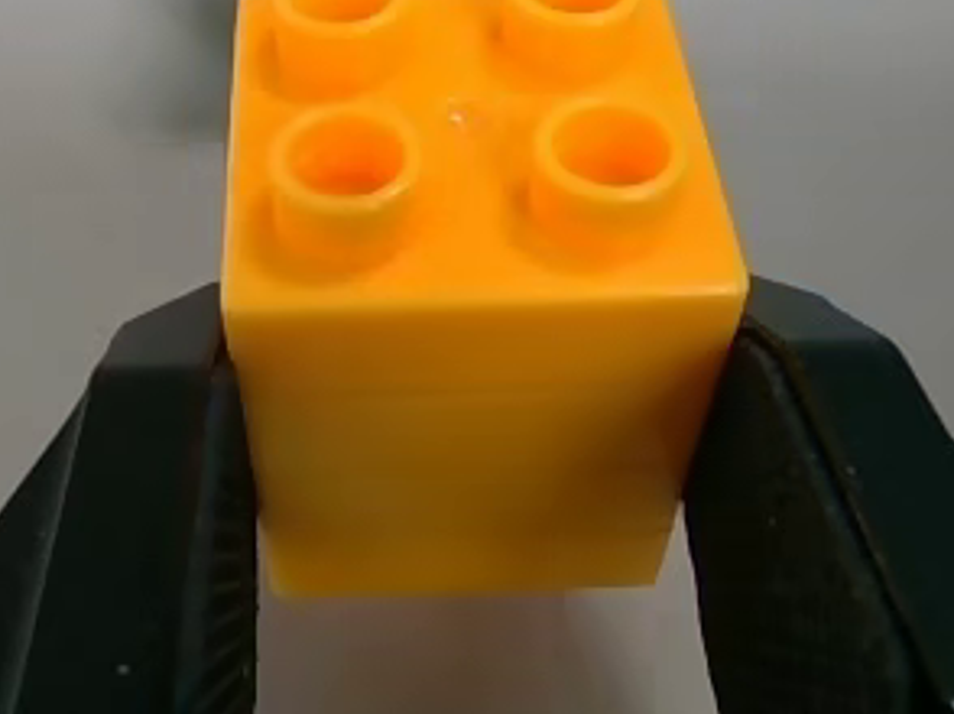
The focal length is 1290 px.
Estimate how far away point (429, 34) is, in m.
0.095
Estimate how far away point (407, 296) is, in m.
0.078
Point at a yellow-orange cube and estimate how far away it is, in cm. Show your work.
Location: (485, 277)
Endpoints: (221, 279), (740, 259)
Apparent size = sqrt((740 - 221)^2 + (279 - 259)^2) = 519 px
True size: about 3.2 cm
Distance = focal length * true size / apparent size = 1290 * 3.2 / 519 = 8.0 cm
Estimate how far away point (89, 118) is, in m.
0.156
